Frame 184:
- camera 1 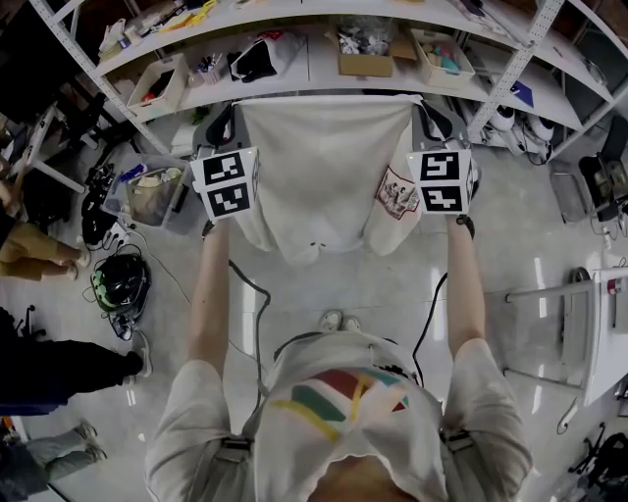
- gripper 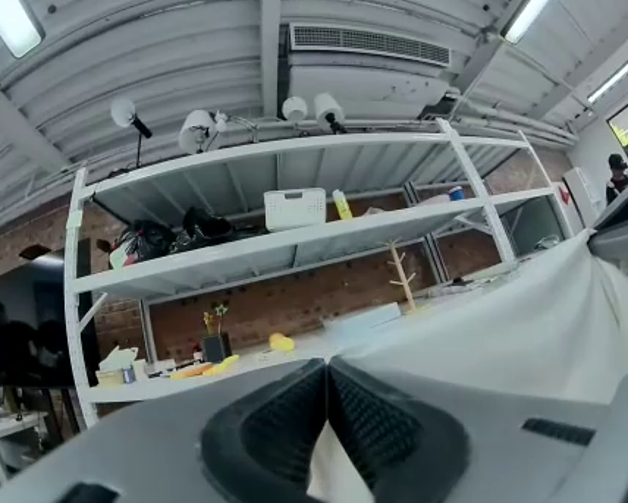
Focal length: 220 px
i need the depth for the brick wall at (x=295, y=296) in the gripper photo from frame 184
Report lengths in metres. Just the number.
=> 1.35
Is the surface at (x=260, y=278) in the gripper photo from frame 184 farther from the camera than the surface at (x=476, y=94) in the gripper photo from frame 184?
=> No.
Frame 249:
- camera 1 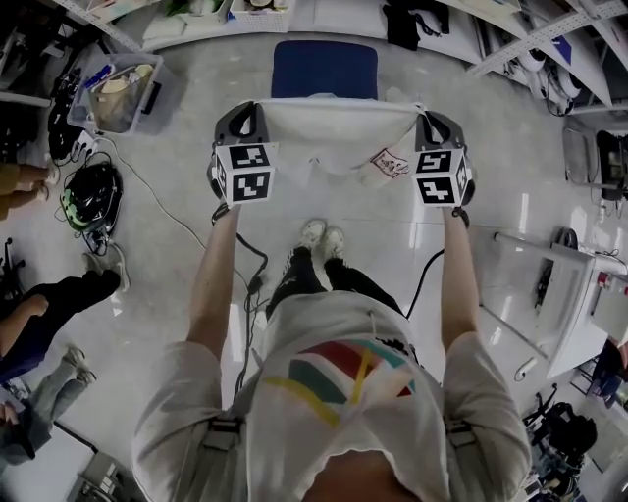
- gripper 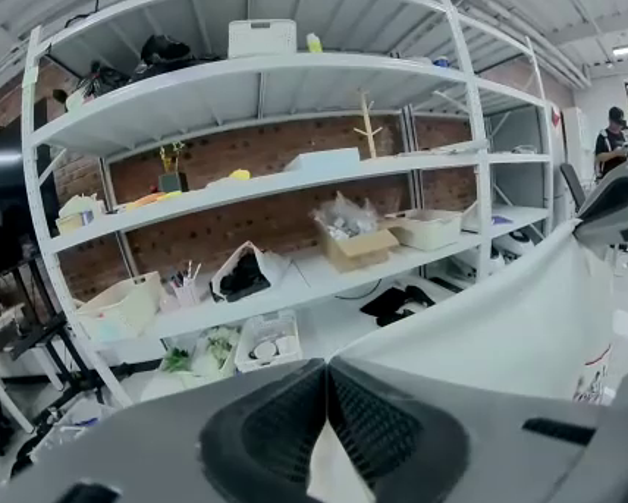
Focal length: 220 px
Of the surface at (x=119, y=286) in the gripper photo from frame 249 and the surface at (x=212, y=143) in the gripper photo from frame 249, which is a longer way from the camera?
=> surface at (x=212, y=143) in the gripper photo from frame 249
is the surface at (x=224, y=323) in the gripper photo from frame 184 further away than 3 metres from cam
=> No.
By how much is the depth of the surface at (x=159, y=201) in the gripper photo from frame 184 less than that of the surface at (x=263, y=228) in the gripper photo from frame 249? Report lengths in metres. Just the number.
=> 0.36
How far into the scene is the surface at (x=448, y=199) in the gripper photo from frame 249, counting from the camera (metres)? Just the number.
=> 1.69
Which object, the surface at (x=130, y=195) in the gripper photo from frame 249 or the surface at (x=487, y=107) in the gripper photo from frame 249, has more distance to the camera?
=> surface at (x=487, y=107) in the gripper photo from frame 249
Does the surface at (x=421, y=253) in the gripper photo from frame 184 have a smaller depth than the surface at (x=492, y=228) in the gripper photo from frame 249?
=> No.
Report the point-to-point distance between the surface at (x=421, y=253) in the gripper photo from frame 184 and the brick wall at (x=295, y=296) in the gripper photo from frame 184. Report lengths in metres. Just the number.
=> 0.99
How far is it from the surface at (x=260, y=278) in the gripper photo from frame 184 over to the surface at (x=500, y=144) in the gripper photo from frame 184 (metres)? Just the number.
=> 1.87
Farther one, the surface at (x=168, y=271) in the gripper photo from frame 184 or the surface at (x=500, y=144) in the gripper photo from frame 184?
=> surface at (x=500, y=144) in the gripper photo from frame 184
